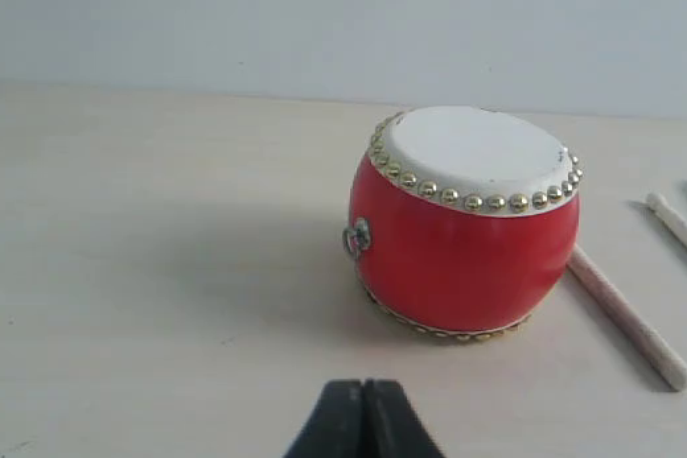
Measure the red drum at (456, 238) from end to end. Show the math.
Physical size ≈ 14.6 cm
Endpoints: (433, 333), (489, 111)
Size in the image = √((489 − 433)² + (333 − 111)²) = 229 px
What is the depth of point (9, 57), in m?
0.633
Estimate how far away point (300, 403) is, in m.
0.348
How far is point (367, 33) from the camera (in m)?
0.650
